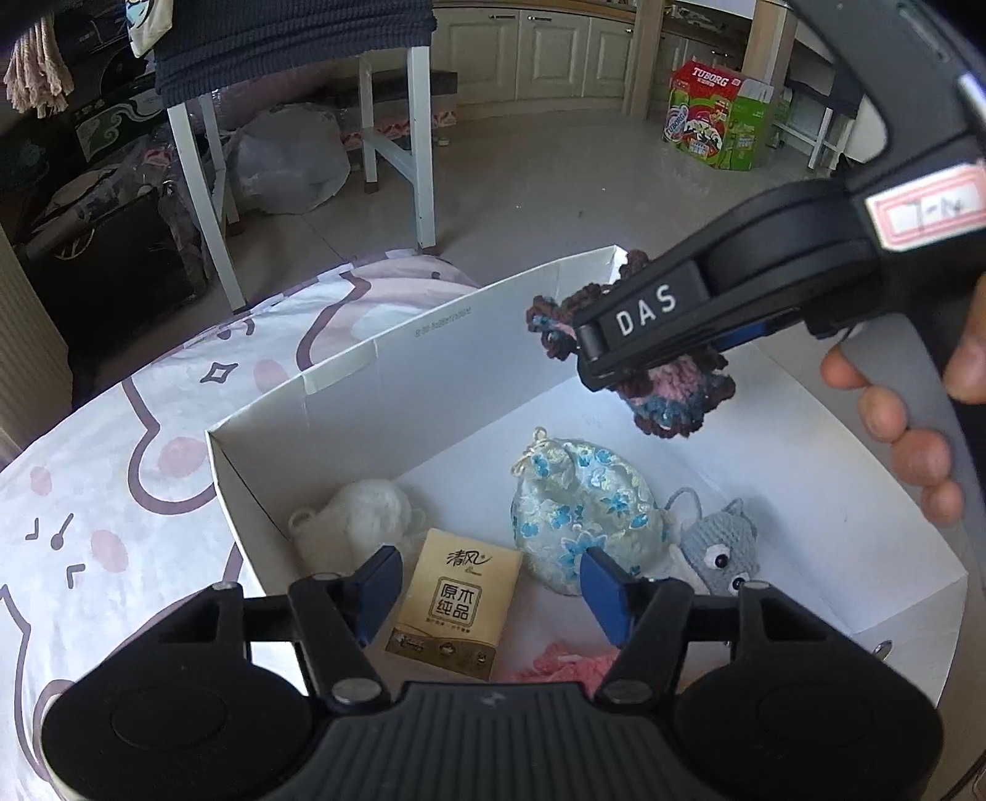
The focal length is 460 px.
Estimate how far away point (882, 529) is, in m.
0.19
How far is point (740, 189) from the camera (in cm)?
112.0
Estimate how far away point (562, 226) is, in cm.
83.9
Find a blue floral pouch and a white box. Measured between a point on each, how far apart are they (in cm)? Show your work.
Blue floral pouch: at (577, 499), depth ~ 26.3 cm
White box: at (439, 402), depth ~ 27.1 cm
Difference across the image ~ 9.9 cm
Depth difference = 27.1 - 26.3 = 0.8 cm
Straight-line distance = sqrt(difference across the image**2 + depth difference**2) = sqrt(9.9**2 + 0.8**2) = 9.9 cm
